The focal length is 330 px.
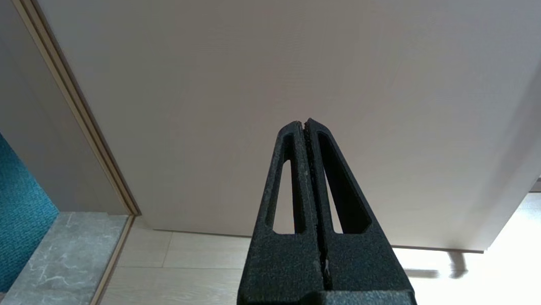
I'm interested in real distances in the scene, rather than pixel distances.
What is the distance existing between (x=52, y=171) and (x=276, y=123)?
66.5cm

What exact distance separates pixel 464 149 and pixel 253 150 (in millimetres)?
436

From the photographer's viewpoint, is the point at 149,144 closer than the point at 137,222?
Yes

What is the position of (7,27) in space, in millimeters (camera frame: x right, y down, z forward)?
(-495, -235, 621)

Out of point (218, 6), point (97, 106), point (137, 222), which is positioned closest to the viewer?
point (218, 6)

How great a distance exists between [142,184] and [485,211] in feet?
2.788

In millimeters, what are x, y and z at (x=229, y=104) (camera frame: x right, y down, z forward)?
(-82, -96, 660)

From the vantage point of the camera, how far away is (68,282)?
2.870ft

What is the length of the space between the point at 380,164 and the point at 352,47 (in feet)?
0.926

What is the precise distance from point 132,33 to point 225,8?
178mm

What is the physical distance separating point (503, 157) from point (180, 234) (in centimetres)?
83.7

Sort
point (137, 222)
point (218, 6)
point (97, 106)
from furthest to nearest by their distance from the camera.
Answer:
point (137, 222) > point (97, 106) > point (218, 6)

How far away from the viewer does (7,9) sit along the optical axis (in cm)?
59.5

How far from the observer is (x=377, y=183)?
2.487 ft

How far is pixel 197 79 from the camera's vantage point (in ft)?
2.067

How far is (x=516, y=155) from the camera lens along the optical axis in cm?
66.2

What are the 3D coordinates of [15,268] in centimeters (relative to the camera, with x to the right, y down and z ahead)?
(-72.2, 32.8, 94.2)

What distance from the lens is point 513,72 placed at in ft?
1.799

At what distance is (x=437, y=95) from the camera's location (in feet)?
1.946

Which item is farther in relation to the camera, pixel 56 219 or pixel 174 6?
pixel 56 219

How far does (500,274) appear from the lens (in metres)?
0.851

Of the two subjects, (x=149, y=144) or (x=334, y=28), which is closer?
(x=334, y=28)

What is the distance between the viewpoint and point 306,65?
1.912ft
